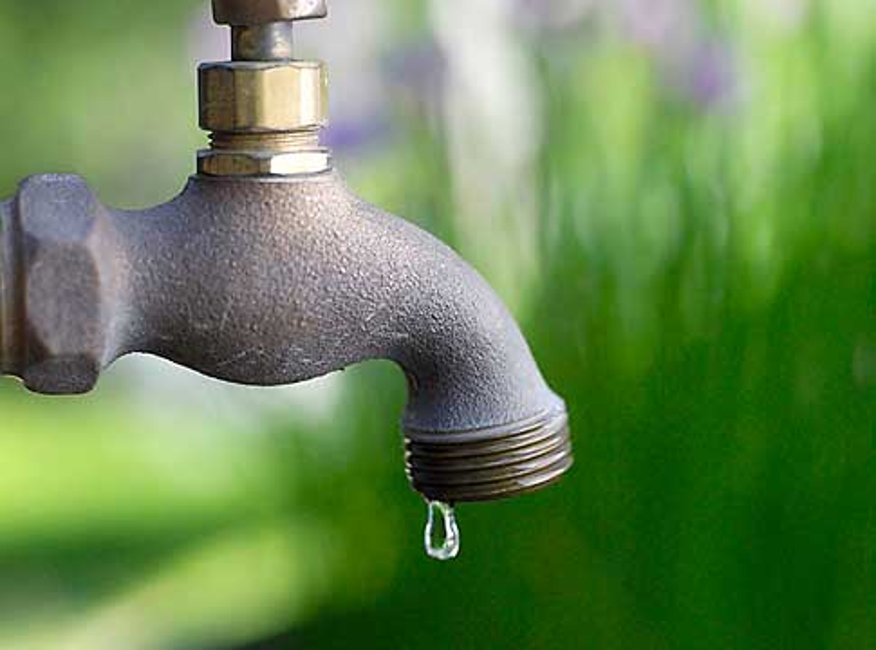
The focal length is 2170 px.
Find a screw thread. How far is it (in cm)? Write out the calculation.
Pixel: (266, 141)
Endpoints: (210, 143), (318, 139)
Size in the image = sqrt((318 - 210)^2 + (143 - 139)^2) = 108 px
Actual size ≈ 1.6 cm
Depth = focal length * actual size / size in the image = 2170 * 1.6 / 108 = 32.1 cm
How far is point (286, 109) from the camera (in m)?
0.327
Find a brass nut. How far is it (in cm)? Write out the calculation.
Pixel: (262, 163)
Endpoints: (197, 165), (331, 161)
Size in the image = sqrt((331 - 197)^2 + (165 - 161)^2) = 134 px
Actual size ≈ 2.0 cm
Depth = focal length * actual size / size in the image = 2170 * 2.0 / 134 = 32.4 cm
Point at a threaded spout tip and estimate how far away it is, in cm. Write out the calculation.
Pixel: (490, 459)
Endpoints: (407, 472), (571, 446)
Size in the image = sqrt((571 - 407)^2 + (472 - 446)^2) = 166 px
Actual size ≈ 2.7 cm
Depth = focal length * actual size / size in the image = 2170 * 2.7 / 166 = 35.3 cm
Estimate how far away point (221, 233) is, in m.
0.328
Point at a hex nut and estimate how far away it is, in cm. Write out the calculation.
Pixel: (62, 286)
Endpoints: (56, 176), (65, 394)
Size in the image = sqrt((65 - 56)^2 + (394 - 176)^2) = 218 px
Actual size ≈ 3.1 cm
Depth = focal length * actual size / size in the image = 2170 * 3.1 / 218 = 30.9 cm
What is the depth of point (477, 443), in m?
0.350
